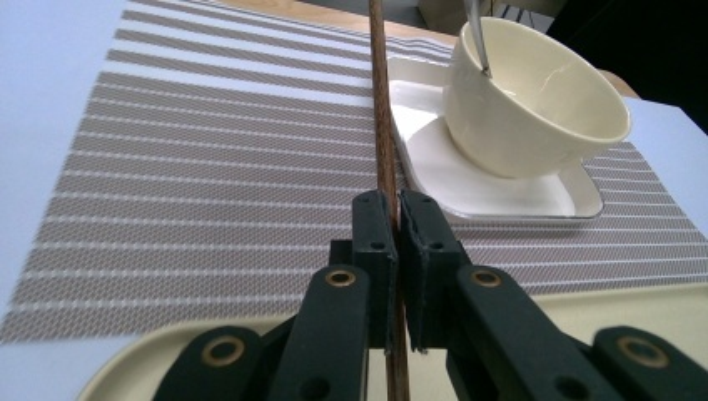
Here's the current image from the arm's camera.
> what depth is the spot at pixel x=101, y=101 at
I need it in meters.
The spot at pixel x=101, y=101 sits about 0.196 m away.
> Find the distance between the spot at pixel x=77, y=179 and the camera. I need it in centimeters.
Maybe 16.6 cm.
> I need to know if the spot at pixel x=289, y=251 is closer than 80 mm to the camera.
no
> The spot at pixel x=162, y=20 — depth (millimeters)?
The depth is 253 mm.
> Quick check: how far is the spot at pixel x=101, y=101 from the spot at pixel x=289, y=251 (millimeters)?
They're about 135 mm apart.
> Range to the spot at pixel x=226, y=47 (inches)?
It's roughly 10.1 in from the lens.
